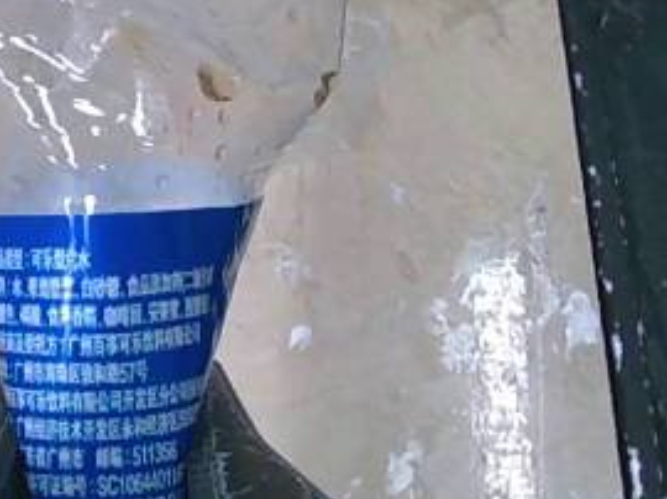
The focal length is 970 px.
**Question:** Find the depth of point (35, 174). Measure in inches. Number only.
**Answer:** 3.8

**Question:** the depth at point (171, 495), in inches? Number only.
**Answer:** 4.0

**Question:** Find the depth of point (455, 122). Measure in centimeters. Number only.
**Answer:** 40.2

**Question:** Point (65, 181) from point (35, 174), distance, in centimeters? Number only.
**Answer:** 0.3

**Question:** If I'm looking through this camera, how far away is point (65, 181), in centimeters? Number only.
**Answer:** 9.7

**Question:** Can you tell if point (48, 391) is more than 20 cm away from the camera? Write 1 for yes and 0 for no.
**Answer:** 0

